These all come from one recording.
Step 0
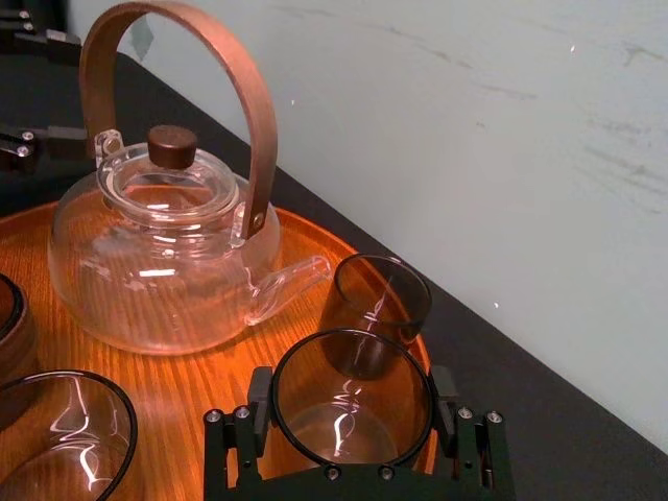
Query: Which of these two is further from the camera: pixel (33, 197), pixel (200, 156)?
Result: pixel (33, 197)
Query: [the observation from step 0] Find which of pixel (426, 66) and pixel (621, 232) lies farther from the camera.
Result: pixel (426, 66)
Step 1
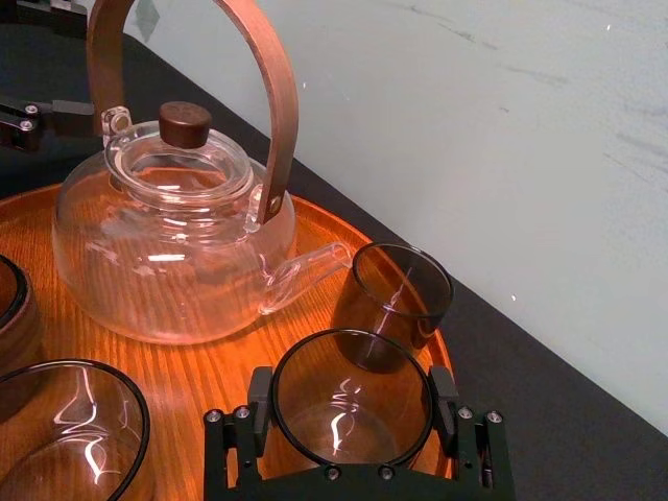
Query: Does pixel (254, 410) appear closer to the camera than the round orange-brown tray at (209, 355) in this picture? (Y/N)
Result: Y
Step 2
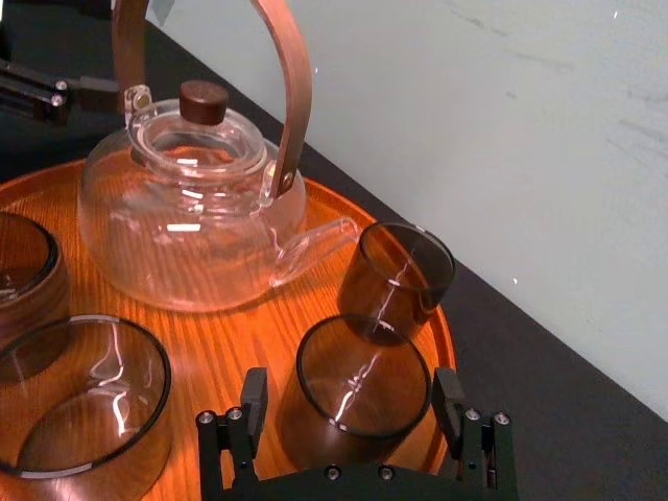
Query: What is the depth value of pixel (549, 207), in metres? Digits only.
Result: 0.323
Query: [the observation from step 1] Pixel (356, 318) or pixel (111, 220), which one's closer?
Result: pixel (111, 220)
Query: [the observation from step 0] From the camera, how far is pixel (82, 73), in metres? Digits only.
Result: 0.226
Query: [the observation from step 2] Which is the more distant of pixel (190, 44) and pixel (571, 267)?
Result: pixel (190, 44)
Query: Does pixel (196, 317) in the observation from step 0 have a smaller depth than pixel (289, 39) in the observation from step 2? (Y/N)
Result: N
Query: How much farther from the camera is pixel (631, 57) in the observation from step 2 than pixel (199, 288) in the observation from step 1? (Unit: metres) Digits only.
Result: 0.038
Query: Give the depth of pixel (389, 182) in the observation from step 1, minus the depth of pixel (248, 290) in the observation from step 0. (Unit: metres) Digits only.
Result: 0.159
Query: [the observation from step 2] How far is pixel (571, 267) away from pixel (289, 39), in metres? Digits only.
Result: 0.274
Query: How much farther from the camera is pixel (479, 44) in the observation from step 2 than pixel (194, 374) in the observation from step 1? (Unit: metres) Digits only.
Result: 0.085
